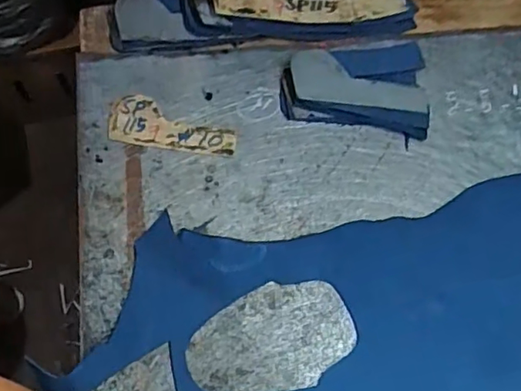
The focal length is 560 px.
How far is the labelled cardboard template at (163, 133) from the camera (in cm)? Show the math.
Edge pixels: (109, 116), (235, 132)
Physical span ≈ 12.9 cm
Apparent span = sqrt((235 - 109)^2 + (132 - 116)^2) = 127 px
Depth = focal length * physical span / apparent span = 560 * 12.9 / 127 = 56.9 cm
